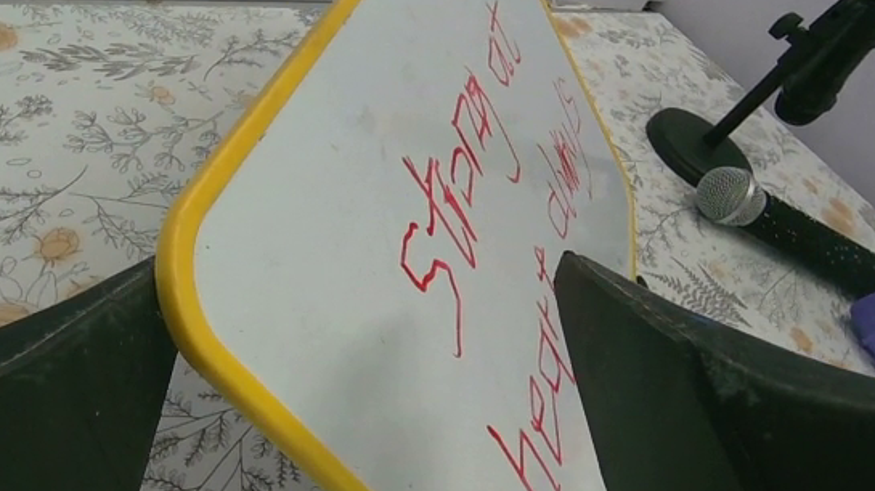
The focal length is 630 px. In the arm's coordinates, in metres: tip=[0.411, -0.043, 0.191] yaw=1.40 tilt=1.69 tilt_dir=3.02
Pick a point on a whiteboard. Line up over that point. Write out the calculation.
Whiteboard: at (362, 252)
Going straight down, the gripper lands at: (345, 314)
Error right in the picture: about 0.004 m
Error up in the picture: about 0.020 m
Picture right, in the arm's axes = (cos(yaw), sin(yaw)) = (cos(1.40), sin(1.40)) = (0.170, 0.985)
Picture up, in the arm's axes = (-sin(yaw), cos(yaw)) = (-0.985, 0.170)
Move = error right * picture right + error up * picture up = 0.004 * (0.170, 0.985) + 0.020 * (-0.985, 0.170) = (-0.019, 0.007) m
Goal = tip + move = (0.411, -0.043) + (-0.019, 0.007) = (0.392, -0.036) m
Length of the move = sqrt((-0.019)^2 + 0.007^2) = 0.02025 m
Lined up before the move (within 0.02 m)? 0.02025 >= 0.02, so no
